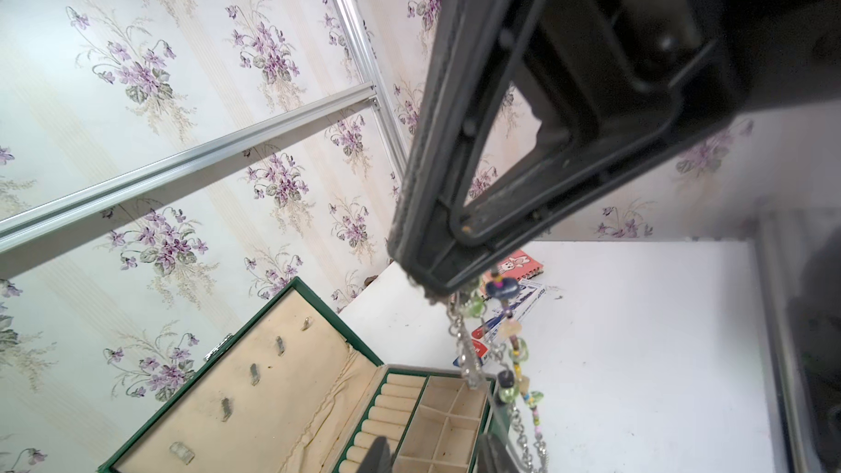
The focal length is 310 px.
Q1. Suppose you drive the end effector forward by 4 inches. Would you still come up short of the box @ (244, 457)? Write 1 for yes and 0 for no.
A1. 1

Q2. How far left/right must the TCP travel to sit in line with the box @ (244, 457)? Roughly is fine.
A2. Left by 8 inches

